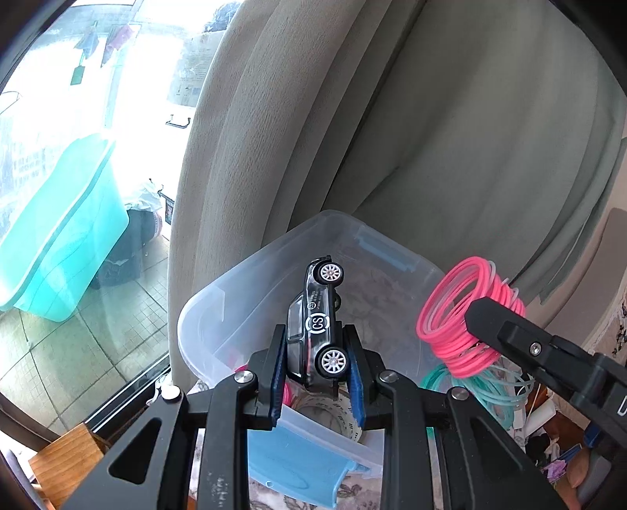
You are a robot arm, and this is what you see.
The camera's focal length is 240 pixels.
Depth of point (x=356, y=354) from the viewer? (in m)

Somewhere near 0.093m.

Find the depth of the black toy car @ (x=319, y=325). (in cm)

Its depth is about 10.1cm.

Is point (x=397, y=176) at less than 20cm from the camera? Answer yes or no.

No

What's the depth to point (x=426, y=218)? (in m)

0.450m.

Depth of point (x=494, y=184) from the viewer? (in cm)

35.5cm or so.

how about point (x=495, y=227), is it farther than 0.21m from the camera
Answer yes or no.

Yes

